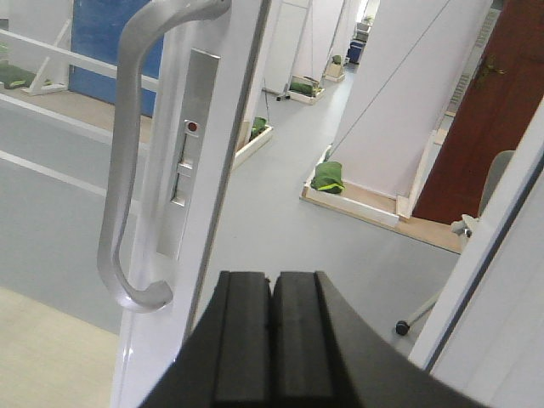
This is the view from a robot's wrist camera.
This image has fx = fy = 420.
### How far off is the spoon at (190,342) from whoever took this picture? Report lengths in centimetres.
I can't find the spoon in this picture.

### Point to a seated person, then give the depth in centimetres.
No seated person in view, so I can't say.

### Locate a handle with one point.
(120,170)

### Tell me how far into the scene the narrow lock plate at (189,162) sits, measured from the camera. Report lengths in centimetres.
40.5 cm or so.

